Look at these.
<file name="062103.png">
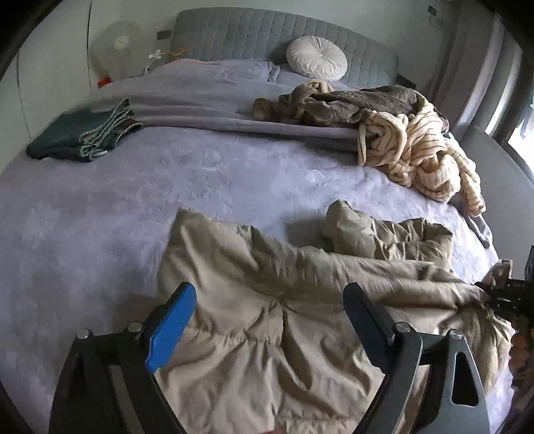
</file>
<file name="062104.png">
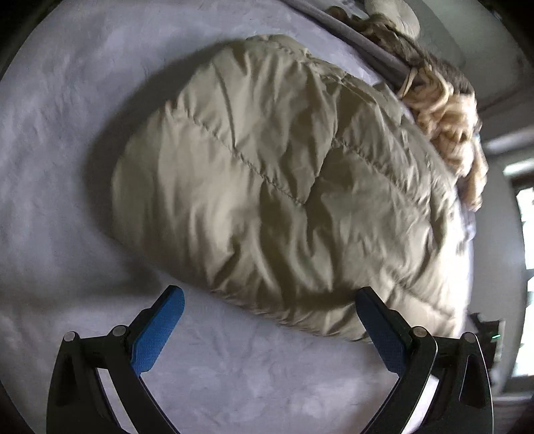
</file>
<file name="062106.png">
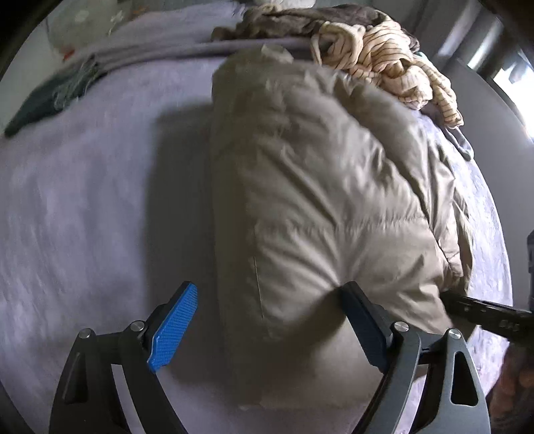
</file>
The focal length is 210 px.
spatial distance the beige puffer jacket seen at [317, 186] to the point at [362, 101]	9.6 centimeters
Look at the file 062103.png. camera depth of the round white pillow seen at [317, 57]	83.9 centimeters
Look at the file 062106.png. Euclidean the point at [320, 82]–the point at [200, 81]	26.1 centimeters
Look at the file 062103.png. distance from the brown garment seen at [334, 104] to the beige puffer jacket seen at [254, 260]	38.1 centimeters
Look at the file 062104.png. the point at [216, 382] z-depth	11.4 centimeters
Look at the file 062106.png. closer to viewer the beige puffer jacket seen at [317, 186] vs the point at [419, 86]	the beige puffer jacket seen at [317, 186]
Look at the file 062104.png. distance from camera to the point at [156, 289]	11.1 centimeters
